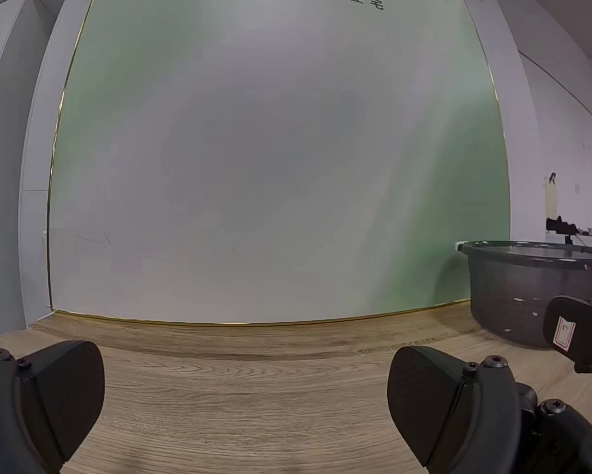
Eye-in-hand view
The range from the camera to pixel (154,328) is 40.3 cm.
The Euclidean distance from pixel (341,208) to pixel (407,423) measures 45.1 cm.
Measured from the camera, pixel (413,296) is 57.2 cm away.
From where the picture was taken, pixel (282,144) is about 47.2 cm away.
